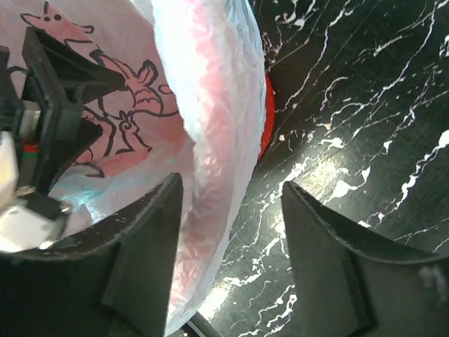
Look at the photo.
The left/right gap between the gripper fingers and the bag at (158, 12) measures 3 centimetres left.
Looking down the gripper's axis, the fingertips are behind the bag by 4 centimetres.
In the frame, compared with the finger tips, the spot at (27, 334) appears lower.
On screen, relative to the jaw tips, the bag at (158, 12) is higher.
